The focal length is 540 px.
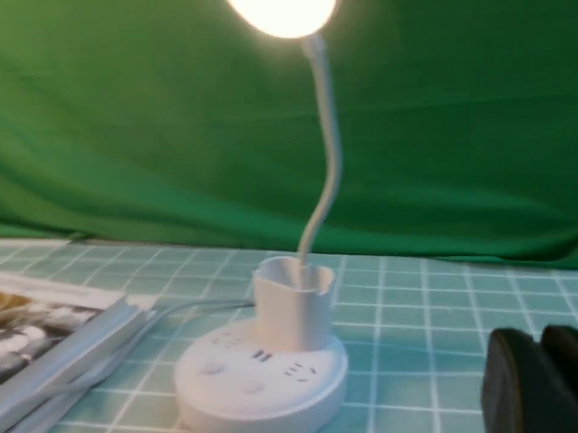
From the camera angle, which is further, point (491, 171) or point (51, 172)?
point (51, 172)

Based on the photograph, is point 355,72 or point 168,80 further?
point 168,80

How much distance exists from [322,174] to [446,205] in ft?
0.506

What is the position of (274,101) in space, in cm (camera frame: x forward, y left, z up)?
(65.1, 1.7, 13.7)

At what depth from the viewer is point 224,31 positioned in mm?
635

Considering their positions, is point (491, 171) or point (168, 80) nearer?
point (491, 171)

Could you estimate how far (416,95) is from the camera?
605 millimetres

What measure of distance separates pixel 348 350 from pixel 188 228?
0.319 meters

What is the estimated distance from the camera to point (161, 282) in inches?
24.69

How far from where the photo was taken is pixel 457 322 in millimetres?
520

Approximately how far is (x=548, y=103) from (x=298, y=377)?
0.403 meters

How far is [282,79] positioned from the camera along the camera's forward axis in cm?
63.9

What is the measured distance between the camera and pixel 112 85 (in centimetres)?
69.2

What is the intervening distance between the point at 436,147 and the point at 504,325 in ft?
0.714

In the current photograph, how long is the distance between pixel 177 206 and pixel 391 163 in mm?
279

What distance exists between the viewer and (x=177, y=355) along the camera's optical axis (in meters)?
0.493

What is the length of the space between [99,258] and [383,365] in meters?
0.401

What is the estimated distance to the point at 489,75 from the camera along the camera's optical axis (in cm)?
58.0

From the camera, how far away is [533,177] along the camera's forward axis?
0.609 meters

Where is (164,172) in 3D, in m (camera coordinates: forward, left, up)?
(0.718, 0.160, 0.057)

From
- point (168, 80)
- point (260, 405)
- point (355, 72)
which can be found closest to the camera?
point (260, 405)

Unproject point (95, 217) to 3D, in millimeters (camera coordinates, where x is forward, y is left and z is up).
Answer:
(751, 259, -1)

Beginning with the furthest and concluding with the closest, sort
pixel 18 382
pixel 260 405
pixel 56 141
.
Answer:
pixel 56 141 > pixel 18 382 > pixel 260 405
